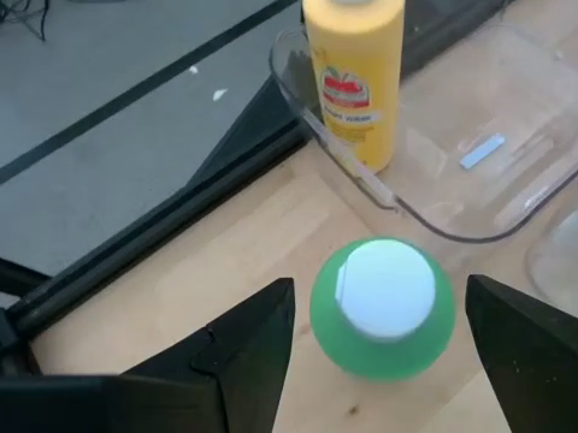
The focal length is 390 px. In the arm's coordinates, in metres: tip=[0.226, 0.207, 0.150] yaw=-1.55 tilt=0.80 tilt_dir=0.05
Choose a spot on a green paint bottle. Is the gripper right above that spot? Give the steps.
Green paint bottle: pixel (381, 315)
Going straight down, the gripper lands at: (377, 288)
Gap right in the picture ≈ 0.000 m
Gap up in the picture ≈ -0.009 m
Picture right, in the arm's axes = (cos(yaw), sin(yaw)) = (cos(-1.55), sin(-1.55)) = (0.021, -1.000)
Picture up, in the arm's axes = (-sin(yaw), cos(yaw)) = (1.000, 0.021)
Move = gap right * picture right + gap up * picture up = 0.000 * (0.021, -1.000) + (-0.009) * (1.000, 0.021) = (-0.009, 0.000) m
New position = tip + move = (0.226, 0.207) + (-0.009, 0.000) = (0.217, 0.207) m
Length of the move = sqrt((-0.009)^2 + 0.000^2) = 0.009 m
Lined up (within 0.02 m)? 0.009 < 0.02, so yes
